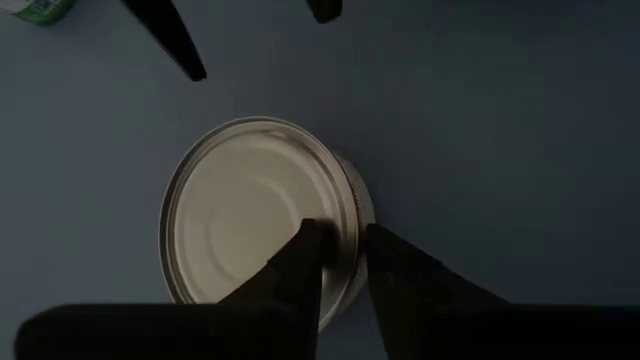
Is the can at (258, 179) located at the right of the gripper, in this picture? No
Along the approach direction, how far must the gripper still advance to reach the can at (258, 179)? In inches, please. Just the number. 0.4
